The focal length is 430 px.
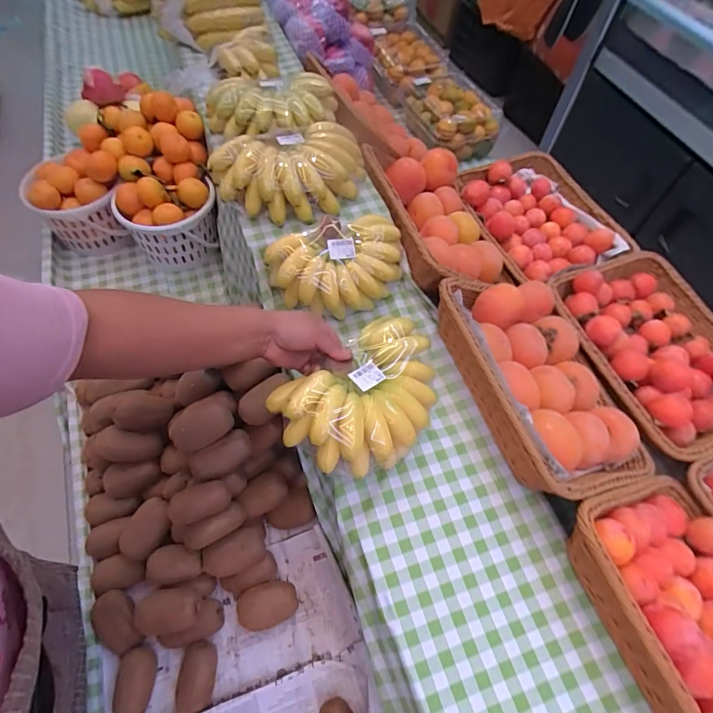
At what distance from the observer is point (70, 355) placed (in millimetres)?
330

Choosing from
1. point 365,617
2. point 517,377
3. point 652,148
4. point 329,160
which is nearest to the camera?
point 365,617

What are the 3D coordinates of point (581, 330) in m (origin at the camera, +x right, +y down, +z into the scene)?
(0.335, -0.037, 0.638)

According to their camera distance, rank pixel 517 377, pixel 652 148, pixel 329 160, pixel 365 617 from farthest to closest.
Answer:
pixel 652 148
pixel 329 160
pixel 517 377
pixel 365 617

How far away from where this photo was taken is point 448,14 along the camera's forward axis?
127.1 centimetres

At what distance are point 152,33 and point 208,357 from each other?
1291 millimetres

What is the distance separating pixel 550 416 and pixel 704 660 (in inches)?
10.29

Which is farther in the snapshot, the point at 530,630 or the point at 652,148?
the point at 652,148

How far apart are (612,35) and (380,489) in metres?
1.27

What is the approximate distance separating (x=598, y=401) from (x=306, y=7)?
693mm

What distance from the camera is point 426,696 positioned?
0.41 m

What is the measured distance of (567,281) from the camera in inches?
26.53

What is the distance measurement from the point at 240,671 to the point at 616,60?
60.86 inches

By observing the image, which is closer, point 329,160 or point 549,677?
point 549,677

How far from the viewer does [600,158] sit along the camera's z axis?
1313 millimetres

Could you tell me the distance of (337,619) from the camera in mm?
575

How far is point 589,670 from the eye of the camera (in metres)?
0.43

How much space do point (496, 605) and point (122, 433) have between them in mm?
531

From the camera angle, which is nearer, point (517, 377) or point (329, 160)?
point (517, 377)

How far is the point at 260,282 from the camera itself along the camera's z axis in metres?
0.62

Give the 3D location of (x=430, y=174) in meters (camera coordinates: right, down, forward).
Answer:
(0.124, -0.303, 0.728)

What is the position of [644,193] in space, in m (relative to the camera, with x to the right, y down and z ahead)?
(0.844, -0.475, 1.282)

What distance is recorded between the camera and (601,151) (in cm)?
130.3
